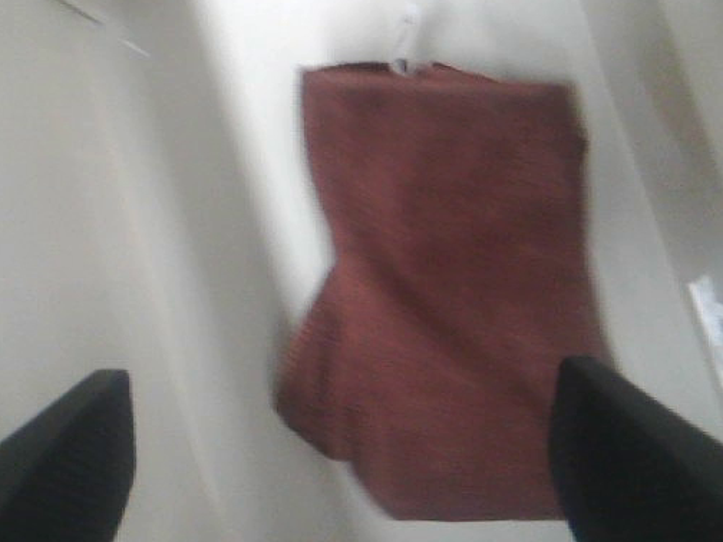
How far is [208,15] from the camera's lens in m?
0.328

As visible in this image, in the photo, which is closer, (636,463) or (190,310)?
(636,463)

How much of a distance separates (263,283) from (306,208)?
40 millimetres

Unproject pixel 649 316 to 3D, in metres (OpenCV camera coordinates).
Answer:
(0.122, 0.019, 0.313)

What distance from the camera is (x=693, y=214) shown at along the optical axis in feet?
0.971

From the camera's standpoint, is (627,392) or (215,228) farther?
(215,228)

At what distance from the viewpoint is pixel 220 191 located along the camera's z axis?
0.329 metres

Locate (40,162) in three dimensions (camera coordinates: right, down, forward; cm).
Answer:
(-15.4, -5.2, 33.9)

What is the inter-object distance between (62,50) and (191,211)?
0.101 m

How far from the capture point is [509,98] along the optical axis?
293mm

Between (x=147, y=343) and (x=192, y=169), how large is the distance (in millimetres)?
84

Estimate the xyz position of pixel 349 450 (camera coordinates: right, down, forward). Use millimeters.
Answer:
(-5, 76, 309)

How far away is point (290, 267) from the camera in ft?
1.073

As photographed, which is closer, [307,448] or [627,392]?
[627,392]

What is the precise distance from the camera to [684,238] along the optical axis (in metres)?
0.302

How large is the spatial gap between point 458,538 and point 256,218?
0.167 m

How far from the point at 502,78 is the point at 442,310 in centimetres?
10.7

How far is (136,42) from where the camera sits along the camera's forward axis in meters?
0.331

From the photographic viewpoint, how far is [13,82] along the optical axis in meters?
0.339

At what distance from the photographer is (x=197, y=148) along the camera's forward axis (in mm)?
330

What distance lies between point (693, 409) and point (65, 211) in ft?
0.966
